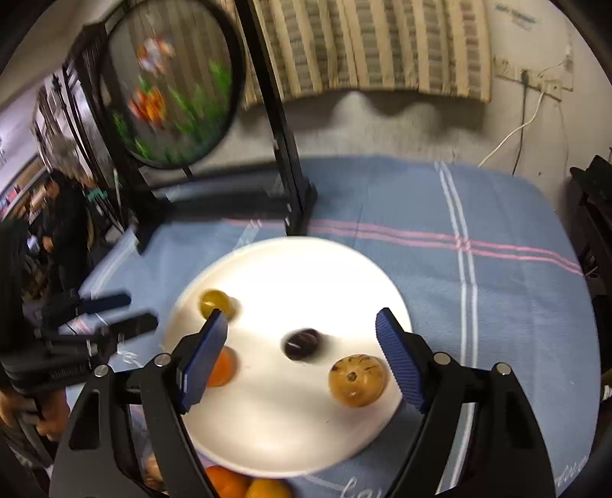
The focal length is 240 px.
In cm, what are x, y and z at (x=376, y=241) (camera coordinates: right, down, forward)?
(9.1, -1.0, 28.2)

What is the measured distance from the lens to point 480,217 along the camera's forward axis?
10.10 inches

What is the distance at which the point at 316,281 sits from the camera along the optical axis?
0.851ft

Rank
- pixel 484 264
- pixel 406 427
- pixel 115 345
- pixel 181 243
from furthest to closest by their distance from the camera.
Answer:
pixel 181 243
pixel 484 264
pixel 406 427
pixel 115 345

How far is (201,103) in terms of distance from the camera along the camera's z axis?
23.9cm

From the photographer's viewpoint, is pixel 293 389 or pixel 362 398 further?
pixel 293 389

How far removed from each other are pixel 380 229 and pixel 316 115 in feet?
2.397

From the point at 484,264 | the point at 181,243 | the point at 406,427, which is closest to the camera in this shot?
the point at 406,427

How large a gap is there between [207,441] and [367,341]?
0.580 feet

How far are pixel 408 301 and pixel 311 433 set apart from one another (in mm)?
157

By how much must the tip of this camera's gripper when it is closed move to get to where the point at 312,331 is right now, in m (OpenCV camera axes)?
(0.007, 0.039, 0.080)

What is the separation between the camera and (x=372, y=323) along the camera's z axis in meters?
0.208

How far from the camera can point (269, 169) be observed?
0.293 m

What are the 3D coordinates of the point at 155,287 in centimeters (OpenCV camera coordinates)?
(-23.8, 5.9, 32.2)

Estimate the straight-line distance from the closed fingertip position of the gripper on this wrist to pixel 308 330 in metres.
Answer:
0.090

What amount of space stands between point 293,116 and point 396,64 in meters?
0.468

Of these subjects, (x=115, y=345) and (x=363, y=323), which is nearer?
(x=115, y=345)

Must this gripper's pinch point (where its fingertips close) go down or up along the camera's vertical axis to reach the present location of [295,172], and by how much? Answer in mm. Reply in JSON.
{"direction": "up", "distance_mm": 139}

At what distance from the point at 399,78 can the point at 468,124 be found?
316 millimetres

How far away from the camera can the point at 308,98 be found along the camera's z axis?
769 millimetres

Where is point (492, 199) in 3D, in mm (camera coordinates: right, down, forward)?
(295, -79, 272)

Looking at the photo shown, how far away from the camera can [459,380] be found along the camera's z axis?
0.185 feet

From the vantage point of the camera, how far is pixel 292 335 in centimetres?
20.8

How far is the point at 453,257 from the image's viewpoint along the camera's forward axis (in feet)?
0.762

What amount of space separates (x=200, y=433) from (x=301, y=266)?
0.212 metres

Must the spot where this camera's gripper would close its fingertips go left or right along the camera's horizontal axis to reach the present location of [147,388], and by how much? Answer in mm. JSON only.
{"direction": "left", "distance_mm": 51}

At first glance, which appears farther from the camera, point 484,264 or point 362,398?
point 484,264
